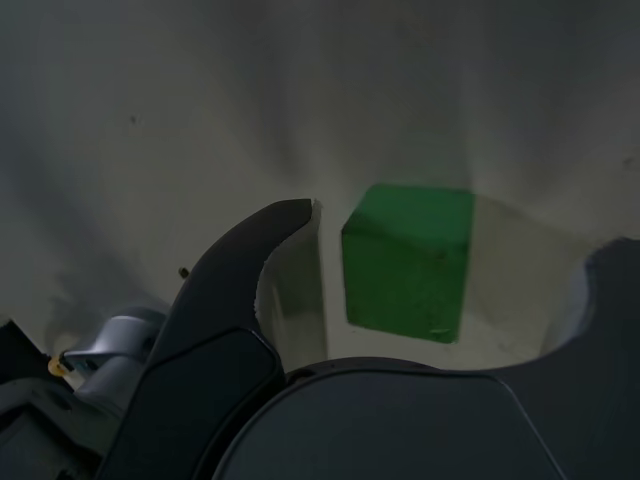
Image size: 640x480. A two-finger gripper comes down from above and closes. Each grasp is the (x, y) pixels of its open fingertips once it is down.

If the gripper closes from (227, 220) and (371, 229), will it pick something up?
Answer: No

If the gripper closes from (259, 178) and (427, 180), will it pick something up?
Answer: No

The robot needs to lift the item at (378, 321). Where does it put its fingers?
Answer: [[337, 238], [501, 255]]

